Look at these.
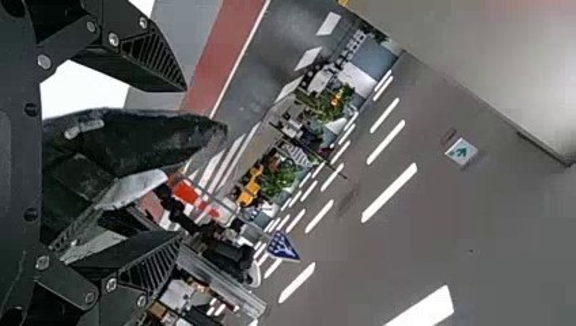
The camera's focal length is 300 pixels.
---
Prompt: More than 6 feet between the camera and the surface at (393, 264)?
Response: yep

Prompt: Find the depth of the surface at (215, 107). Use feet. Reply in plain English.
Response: By my estimate, the surface at (215, 107) is 11.7 feet from the camera.

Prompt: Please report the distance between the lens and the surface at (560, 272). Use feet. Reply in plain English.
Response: Relative to the camera, the surface at (560, 272) sits at a depth of 5.5 feet.

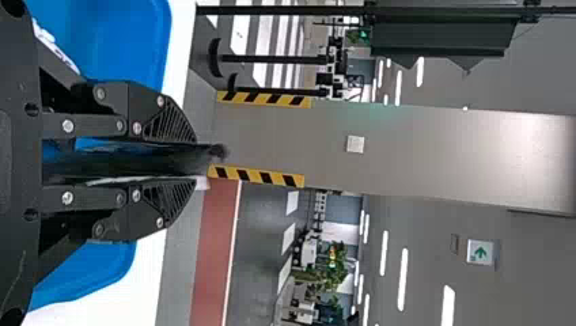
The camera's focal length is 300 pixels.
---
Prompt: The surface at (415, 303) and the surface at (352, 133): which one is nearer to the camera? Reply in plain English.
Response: Looking at the surface at (415, 303) and the surface at (352, 133), the camera sits closer to the surface at (352, 133).

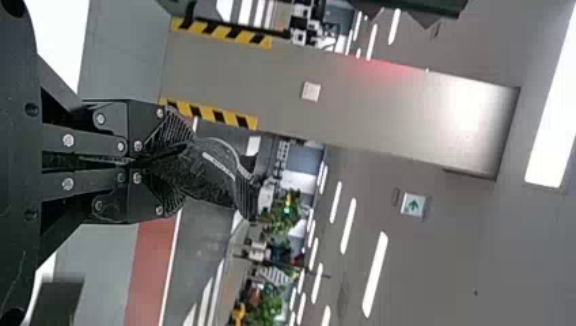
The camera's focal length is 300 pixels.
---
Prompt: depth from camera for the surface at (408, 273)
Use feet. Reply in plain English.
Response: Seen from the camera, the surface at (408, 273) lies at a depth of 10.6 feet.

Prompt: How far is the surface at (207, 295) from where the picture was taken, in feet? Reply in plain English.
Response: The distance from the camera to the surface at (207, 295) is 16.2 feet.

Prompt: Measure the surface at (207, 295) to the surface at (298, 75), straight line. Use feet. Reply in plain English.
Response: Going straight from the surface at (207, 295) to the surface at (298, 75) covers 13.9 feet.

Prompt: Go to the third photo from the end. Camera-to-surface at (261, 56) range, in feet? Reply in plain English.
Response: The photo places the surface at (261, 56) at a depth of 12.7 feet.

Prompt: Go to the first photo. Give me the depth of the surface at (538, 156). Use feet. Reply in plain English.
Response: From where the picture was taken, the surface at (538, 156) is about 7.4 feet away.

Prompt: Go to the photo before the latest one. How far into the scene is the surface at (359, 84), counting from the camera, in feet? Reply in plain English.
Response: The surface at (359, 84) is at a depth of 25.3 feet.

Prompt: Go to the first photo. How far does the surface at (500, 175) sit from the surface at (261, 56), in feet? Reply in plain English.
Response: The actual distance between the surface at (261, 56) and the surface at (500, 175) is close to 9.8 feet.

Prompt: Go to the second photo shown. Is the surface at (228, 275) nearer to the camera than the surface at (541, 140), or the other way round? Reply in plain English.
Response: Of the surface at (541, 140) and the surface at (228, 275), the lower depth value goes to the surface at (541, 140).

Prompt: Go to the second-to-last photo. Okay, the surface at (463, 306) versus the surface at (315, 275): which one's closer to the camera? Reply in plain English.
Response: Between the surface at (463, 306) and the surface at (315, 275), the one more in the foreground is the surface at (463, 306).

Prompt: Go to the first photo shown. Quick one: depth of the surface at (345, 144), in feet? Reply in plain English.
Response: Looking through the camera, the surface at (345, 144) is about 27.1 feet away.

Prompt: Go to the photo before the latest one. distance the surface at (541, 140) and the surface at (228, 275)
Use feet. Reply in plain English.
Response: From the surface at (541, 140) to the surface at (228, 275) it is 9.2 feet.

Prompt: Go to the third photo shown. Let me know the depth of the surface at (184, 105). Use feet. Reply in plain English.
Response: Along the camera's viewing axis, the surface at (184, 105) is 7.3 feet out.

